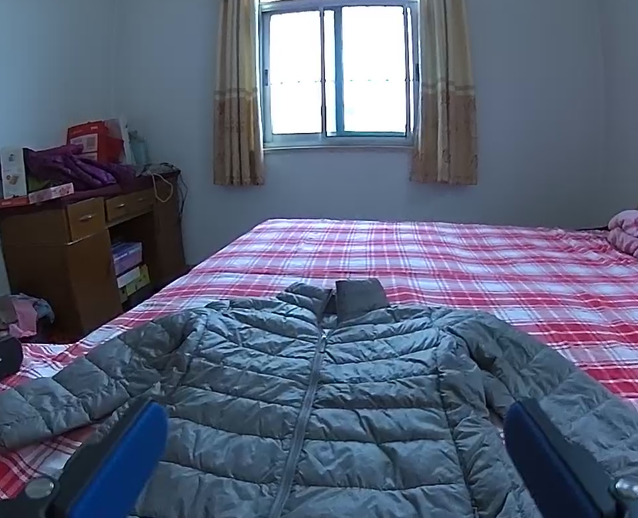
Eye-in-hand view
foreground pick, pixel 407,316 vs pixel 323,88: Pixel 407,316.
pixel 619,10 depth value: 5.1ft.
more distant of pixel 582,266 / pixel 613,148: Pixel 613,148.
